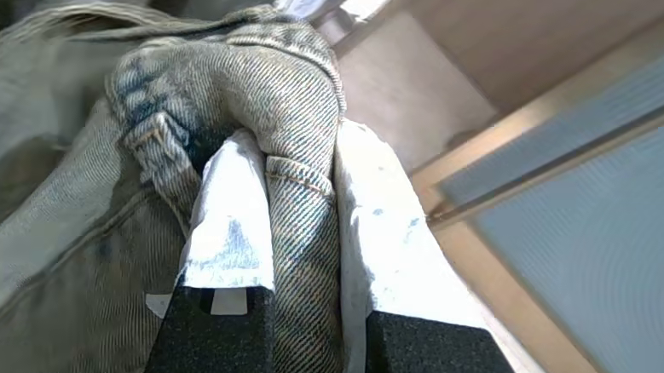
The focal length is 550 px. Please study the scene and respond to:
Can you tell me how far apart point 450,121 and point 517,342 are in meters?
0.563

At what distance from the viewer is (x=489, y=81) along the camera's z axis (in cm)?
162.9

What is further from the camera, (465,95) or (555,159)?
(465,95)

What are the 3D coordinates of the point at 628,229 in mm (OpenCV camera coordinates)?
(497, 71, 1014)

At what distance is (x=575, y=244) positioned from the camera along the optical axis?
3.567 ft

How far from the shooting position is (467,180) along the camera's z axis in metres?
1.127

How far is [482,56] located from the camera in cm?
162.1

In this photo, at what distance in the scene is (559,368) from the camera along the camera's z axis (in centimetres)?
128.9

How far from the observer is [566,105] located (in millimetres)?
938

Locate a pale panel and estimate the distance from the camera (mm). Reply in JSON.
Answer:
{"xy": [642, 196], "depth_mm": 966}

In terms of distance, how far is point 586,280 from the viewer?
112.2 centimetres

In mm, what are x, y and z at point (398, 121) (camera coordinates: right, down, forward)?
(157, -161, 1376)

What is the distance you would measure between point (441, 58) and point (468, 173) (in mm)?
593

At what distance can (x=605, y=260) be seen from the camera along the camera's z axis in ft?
3.526

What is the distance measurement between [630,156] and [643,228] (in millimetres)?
143

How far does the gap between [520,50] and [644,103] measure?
0.729 m
